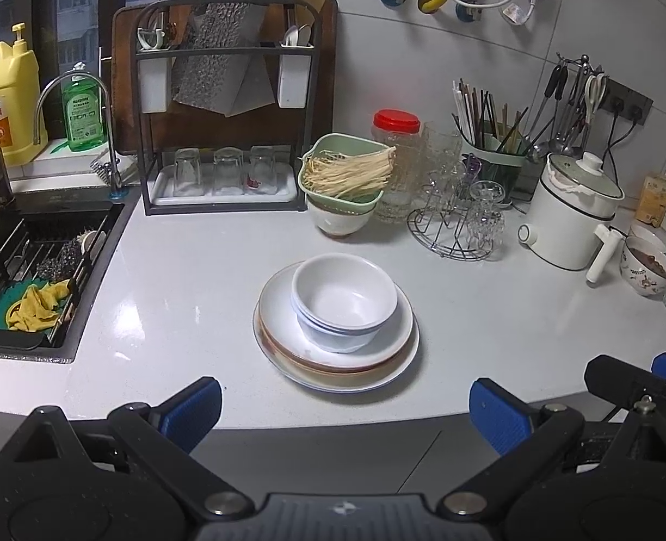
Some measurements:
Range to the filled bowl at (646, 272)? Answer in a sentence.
The filled bowl at (646, 272) lies at roughly 63.9 cm from the camera.
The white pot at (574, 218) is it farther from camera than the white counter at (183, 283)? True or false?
True.
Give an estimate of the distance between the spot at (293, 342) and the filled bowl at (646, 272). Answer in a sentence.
Measured in 3D, the distance from the spot at (293, 342) to the filled bowl at (646, 272) is 70.0 cm.
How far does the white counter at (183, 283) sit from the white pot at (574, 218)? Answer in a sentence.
The distance separating the white pot at (574, 218) and the white counter at (183, 283) is roughly 66.5 cm.
